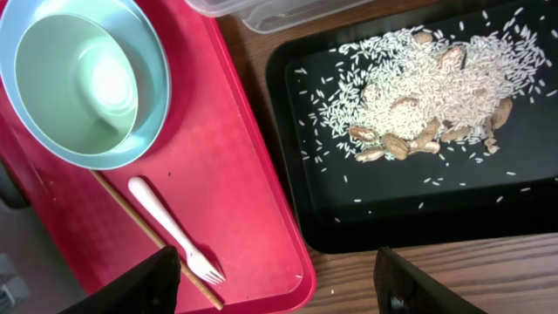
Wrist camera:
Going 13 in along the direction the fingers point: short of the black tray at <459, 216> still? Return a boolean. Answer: False
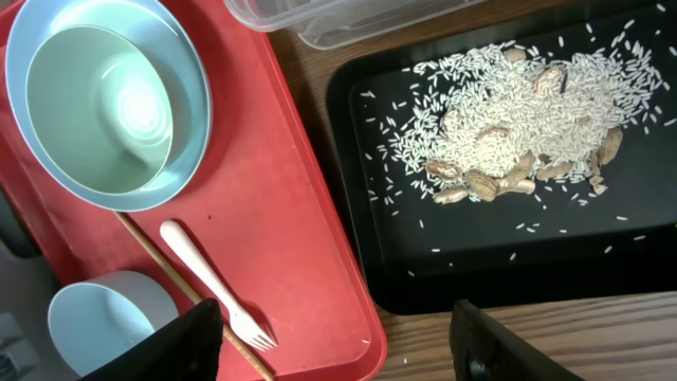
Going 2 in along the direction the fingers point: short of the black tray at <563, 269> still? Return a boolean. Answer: True
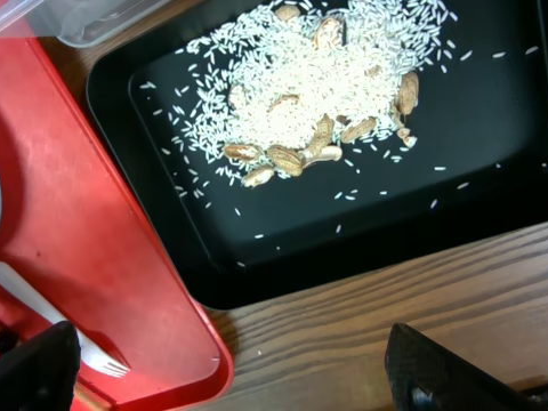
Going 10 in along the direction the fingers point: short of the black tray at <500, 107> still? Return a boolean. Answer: False
